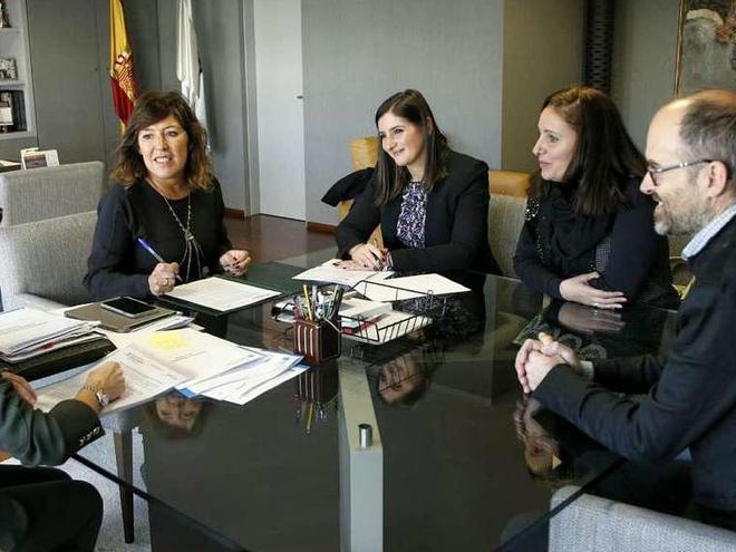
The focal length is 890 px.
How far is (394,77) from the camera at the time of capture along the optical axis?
247 inches

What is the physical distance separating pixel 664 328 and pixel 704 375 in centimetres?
91

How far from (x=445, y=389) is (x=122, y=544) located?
4.03 feet

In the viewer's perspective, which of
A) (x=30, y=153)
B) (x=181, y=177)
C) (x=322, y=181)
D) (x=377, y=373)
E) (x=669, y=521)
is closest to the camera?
(x=669, y=521)

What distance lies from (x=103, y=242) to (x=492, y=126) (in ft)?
12.1

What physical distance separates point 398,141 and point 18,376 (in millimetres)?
1578

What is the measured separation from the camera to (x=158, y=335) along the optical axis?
6.88ft

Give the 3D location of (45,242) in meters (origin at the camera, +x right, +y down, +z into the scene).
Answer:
(-1.03, -0.11, 2.82)

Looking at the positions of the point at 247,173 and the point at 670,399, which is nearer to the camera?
the point at 670,399

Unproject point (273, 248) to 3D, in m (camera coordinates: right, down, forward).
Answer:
(-0.70, -0.21, 6.56)

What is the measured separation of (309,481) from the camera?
151cm

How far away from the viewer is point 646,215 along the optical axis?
2.45 m

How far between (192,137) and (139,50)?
210 inches

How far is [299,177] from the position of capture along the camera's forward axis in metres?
7.39

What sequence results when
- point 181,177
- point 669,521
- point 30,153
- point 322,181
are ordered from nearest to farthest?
point 669,521
point 181,177
point 30,153
point 322,181

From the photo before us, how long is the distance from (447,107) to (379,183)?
311 cm

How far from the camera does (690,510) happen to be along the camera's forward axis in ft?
5.38

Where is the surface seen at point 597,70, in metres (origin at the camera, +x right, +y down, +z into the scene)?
(1.65, -1.48, 6.42)

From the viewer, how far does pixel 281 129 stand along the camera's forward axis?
290 inches

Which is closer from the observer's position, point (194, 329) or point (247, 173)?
point (194, 329)

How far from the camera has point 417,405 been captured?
5.74 feet

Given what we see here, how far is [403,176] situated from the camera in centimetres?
305

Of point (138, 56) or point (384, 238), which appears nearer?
point (384, 238)
